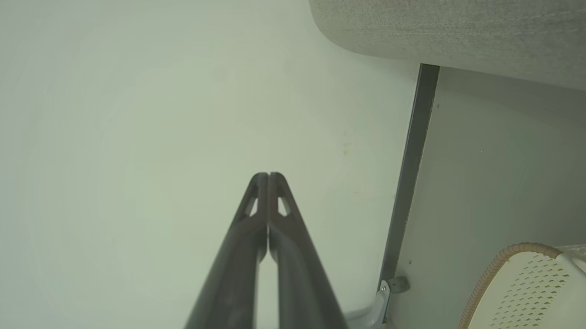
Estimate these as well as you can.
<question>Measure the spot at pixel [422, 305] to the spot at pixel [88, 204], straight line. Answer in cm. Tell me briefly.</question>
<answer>That's roughly 90.6 cm.</answer>
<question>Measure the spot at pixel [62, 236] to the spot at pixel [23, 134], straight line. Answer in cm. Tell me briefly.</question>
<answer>That's roughly 25.0 cm.</answer>
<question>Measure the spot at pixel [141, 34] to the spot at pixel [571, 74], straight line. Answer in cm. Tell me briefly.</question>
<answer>That's roughly 57.1 cm.</answer>
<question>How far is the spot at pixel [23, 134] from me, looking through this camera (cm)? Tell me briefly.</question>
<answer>I'd estimate 49.2 cm.</answer>
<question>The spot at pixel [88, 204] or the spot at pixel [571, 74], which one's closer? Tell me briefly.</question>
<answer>The spot at pixel [571, 74] is closer.</answer>
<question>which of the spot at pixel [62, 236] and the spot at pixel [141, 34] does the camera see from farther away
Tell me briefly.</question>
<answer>Farther: the spot at pixel [62, 236]</answer>
